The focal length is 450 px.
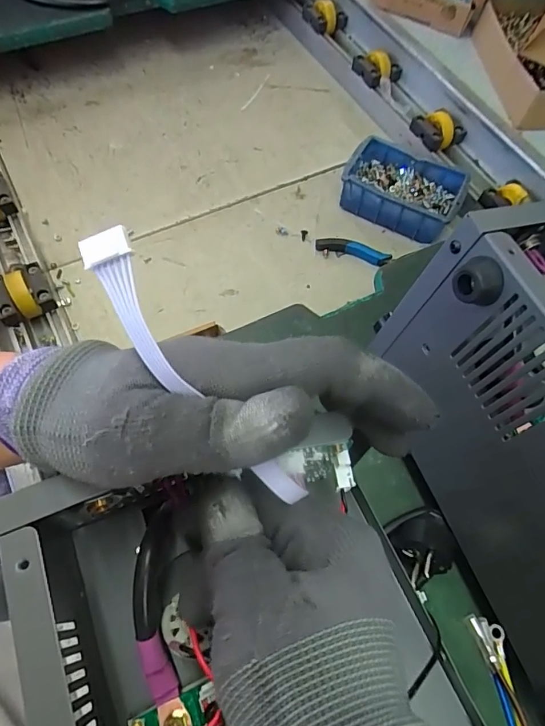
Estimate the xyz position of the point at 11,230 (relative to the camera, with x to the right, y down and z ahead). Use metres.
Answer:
(-0.302, -0.154, 0.519)

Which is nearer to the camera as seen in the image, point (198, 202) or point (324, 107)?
point (198, 202)

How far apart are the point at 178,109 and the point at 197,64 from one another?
114 mm

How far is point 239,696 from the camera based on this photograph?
0.14 meters

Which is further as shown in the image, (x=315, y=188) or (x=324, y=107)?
(x=324, y=107)

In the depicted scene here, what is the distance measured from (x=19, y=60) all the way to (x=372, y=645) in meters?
0.84

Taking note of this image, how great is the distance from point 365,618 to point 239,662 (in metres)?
0.04

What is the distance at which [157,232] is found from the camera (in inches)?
22.10

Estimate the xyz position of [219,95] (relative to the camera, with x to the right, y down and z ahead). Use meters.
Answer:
(-0.081, -0.410, 0.684)

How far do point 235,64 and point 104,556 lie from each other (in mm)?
750

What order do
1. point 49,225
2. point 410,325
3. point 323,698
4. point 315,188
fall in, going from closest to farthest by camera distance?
1. point 323,698
2. point 410,325
3. point 49,225
4. point 315,188

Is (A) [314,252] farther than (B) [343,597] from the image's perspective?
Yes

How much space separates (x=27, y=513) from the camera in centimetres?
18.2

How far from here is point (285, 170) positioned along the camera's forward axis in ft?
2.00

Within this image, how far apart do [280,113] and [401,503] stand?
590 millimetres

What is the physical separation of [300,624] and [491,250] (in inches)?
7.93

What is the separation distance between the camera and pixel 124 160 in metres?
0.62

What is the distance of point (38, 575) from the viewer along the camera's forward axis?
175mm

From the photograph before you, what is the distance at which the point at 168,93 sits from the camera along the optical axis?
67.7 cm

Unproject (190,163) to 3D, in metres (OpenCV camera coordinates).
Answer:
(-0.112, -0.272, 0.611)

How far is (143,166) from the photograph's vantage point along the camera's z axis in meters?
0.61

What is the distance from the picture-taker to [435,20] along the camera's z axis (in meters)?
0.65

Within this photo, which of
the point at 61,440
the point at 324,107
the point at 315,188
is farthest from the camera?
the point at 324,107
